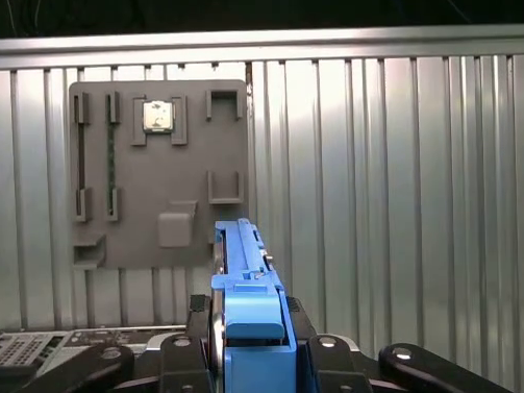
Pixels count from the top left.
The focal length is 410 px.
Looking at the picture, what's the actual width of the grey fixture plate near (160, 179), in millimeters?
Close to 205 millimeters.
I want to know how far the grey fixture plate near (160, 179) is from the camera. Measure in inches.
Maybe 19 inches.
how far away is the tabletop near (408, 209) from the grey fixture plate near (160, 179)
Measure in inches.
They're about 12 inches apart.
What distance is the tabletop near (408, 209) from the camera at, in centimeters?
The depth is 50 centimeters.
